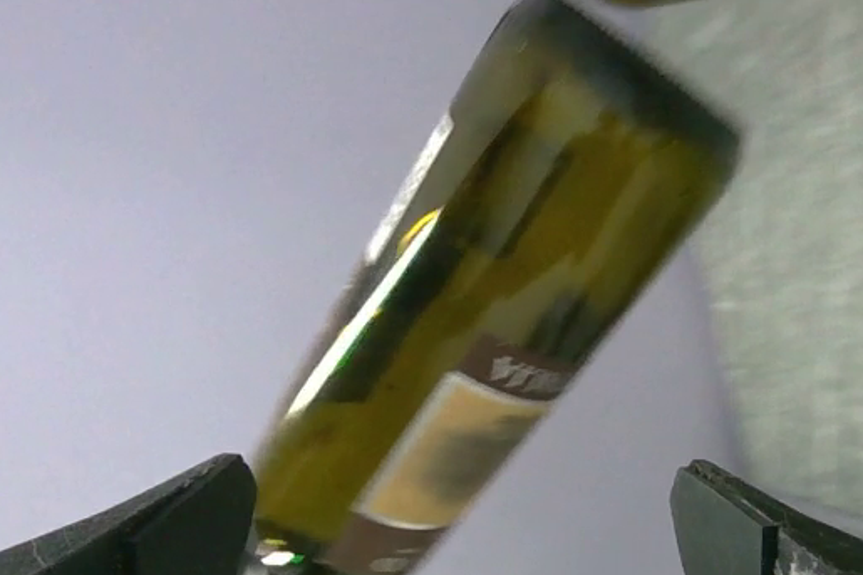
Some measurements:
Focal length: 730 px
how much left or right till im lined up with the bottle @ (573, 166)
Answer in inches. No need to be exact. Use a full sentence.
The lateral move that lines the hand up with the bottle @ (573, 166) is 1 inch right.
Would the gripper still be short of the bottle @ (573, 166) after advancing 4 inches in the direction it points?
No.
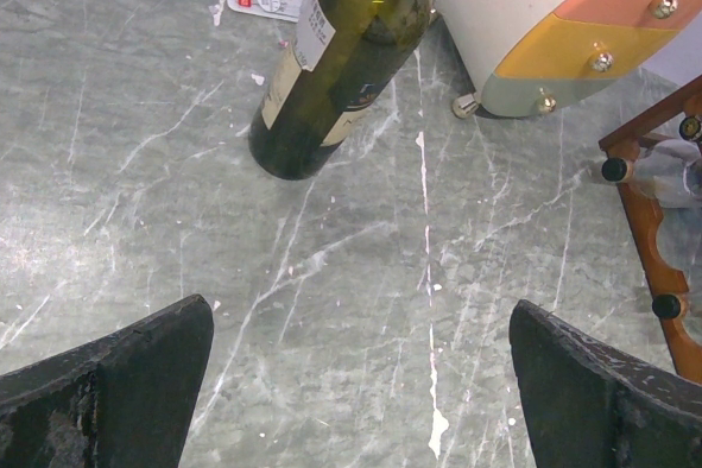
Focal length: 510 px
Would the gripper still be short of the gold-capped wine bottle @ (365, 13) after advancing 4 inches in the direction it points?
Yes.
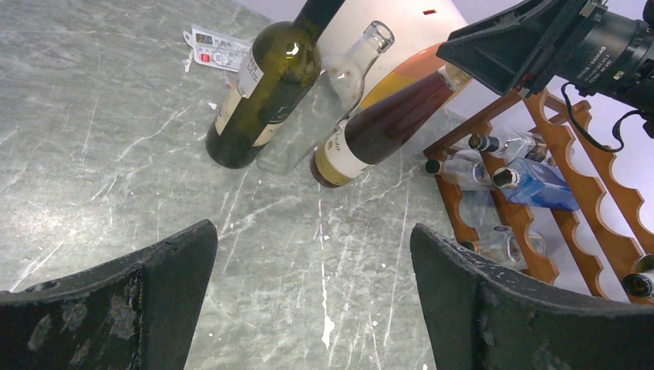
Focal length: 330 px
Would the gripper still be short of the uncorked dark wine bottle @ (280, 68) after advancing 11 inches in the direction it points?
No.
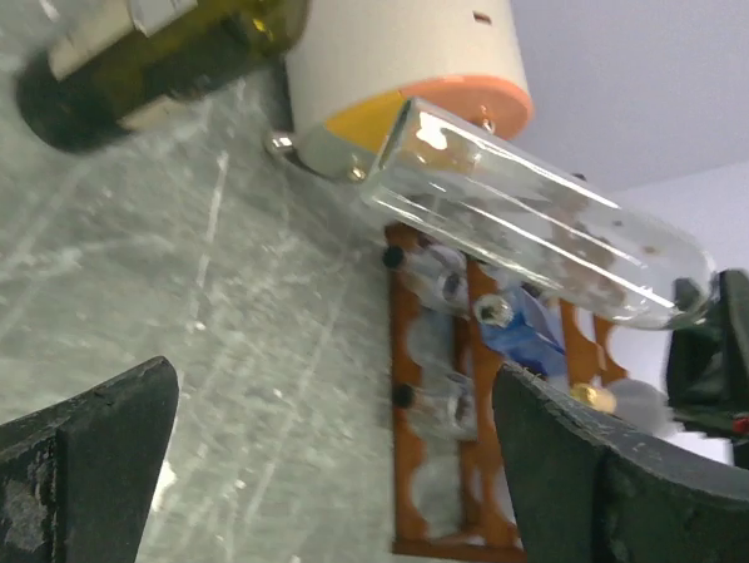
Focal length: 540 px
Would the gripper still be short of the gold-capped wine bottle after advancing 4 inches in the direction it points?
Yes.
